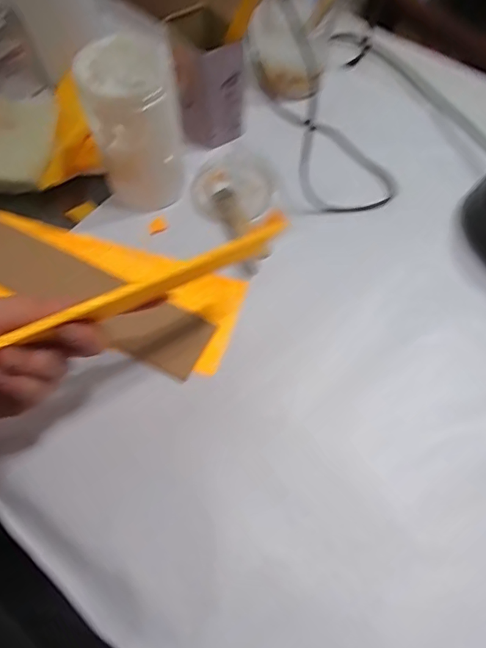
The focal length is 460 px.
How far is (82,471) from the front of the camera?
386 millimetres

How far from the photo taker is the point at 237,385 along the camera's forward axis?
41.4cm

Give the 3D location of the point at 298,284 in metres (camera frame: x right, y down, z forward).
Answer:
(0.055, -0.039, 0.457)

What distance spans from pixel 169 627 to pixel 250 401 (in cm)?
17.7

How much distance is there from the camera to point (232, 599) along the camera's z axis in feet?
1.116

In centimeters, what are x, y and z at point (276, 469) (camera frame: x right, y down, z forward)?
(2.7, 12.0, 38.3)

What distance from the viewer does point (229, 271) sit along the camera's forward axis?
0.455 meters

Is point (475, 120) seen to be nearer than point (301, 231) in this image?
No

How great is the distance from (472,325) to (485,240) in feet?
0.295

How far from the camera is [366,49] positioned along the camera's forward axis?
60.5cm

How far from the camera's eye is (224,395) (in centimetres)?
41.1

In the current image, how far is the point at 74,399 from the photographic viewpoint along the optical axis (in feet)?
1.329

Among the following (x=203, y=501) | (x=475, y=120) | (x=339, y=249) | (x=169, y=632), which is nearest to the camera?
(x=169, y=632)

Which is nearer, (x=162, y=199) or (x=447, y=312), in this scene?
(x=447, y=312)

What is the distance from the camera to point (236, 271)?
0.457 m

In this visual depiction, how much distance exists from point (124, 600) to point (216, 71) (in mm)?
469

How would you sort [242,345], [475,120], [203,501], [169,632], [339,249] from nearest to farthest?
1. [169,632]
2. [203,501]
3. [242,345]
4. [339,249]
5. [475,120]

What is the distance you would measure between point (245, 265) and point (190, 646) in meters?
0.315

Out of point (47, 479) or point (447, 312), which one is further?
point (447, 312)

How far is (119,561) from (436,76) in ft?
2.123

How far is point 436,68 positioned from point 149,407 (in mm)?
558

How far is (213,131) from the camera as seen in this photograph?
1.680 ft

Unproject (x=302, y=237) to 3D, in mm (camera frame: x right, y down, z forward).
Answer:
(61, -89, 476)
